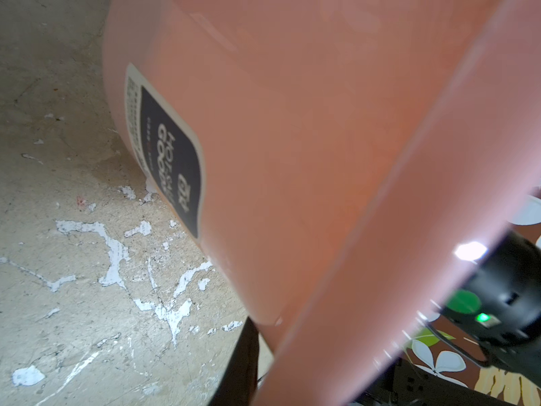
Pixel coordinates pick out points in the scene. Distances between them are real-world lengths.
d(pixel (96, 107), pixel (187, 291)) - 18.7 cm
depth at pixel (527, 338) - 10.3 cm
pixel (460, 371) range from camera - 54.8 cm
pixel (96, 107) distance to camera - 19.8 cm
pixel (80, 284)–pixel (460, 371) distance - 78.8 cm
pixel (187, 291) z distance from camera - 25.7 cm
